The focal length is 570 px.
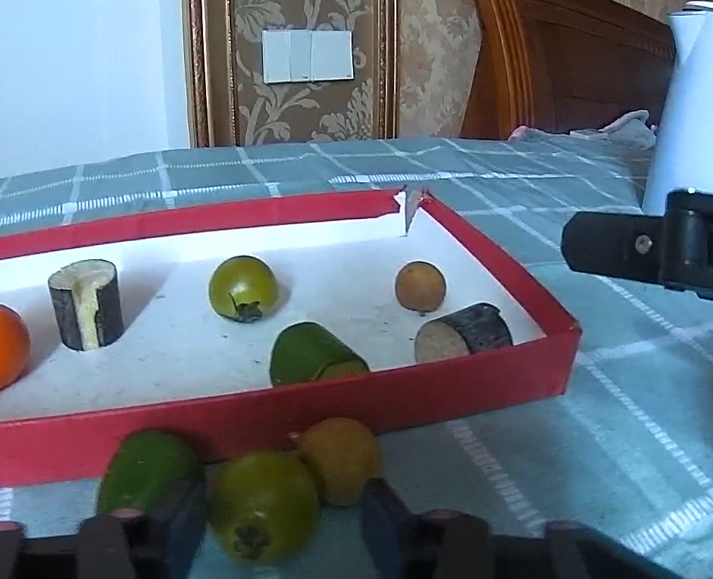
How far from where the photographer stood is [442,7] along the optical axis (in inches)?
42.26

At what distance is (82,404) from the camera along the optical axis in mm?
212

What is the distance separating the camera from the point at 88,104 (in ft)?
2.544

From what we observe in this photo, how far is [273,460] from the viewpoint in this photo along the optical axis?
0.153 metres

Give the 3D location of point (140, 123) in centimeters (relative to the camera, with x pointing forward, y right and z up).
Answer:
(83.7, -33.8, 27.5)

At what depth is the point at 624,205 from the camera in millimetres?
534

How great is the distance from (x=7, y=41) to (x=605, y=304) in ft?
2.712

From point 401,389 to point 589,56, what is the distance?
1.390 m

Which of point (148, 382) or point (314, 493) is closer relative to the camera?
point (314, 493)

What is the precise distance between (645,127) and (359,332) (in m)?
1.466

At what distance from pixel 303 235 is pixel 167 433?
20.9 cm

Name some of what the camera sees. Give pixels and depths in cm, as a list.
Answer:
- round green fruit [264,505]: 14.2 cm
- brown fruit [340,467]: 16.8 cm
- green chunk [314,358]: 20.5 cm
- red box [233,420]: 17.9 cm
- brown ball [420,286]: 28.6 cm

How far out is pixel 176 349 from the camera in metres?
0.254

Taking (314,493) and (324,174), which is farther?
(324,174)

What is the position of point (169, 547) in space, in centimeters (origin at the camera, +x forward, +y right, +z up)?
(9.1, -3.3, -4.7)

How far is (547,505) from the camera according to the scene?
182 millimetres

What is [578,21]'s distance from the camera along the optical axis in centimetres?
124.6

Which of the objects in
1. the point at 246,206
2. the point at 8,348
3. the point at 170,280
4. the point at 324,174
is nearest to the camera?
the point at 8,348
